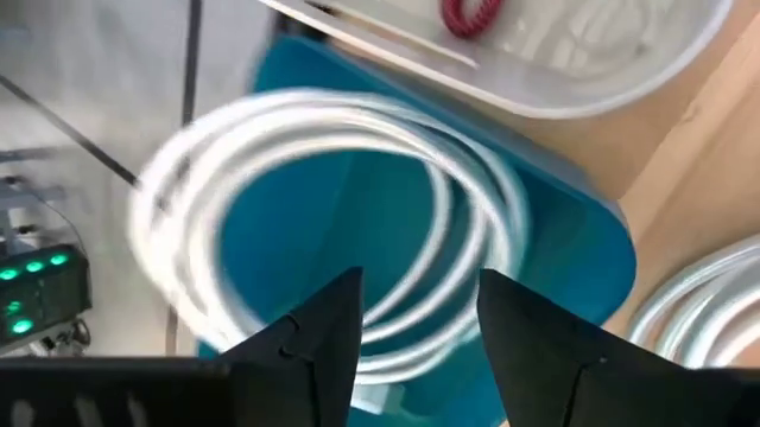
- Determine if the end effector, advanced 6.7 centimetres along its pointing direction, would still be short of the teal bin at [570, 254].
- No.
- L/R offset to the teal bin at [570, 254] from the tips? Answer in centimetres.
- Right: 6.3 centimetres.
